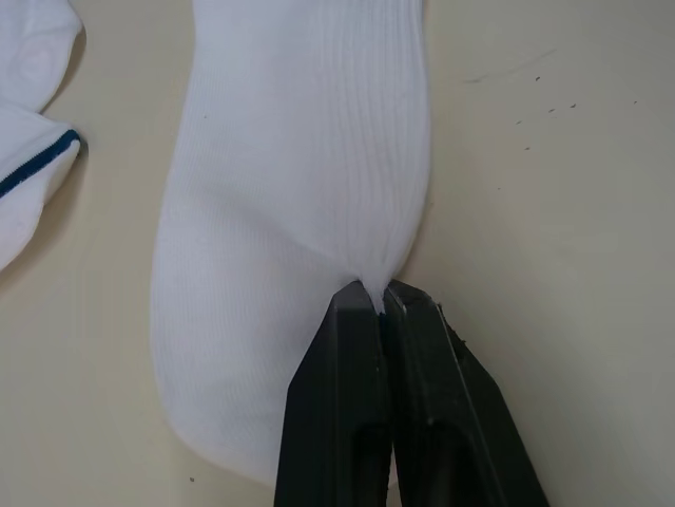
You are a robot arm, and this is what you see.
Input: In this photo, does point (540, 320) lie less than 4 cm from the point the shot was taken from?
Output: no
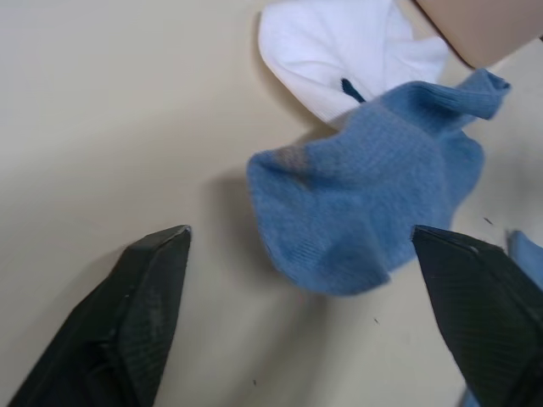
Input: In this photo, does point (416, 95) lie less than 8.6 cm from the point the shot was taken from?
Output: no
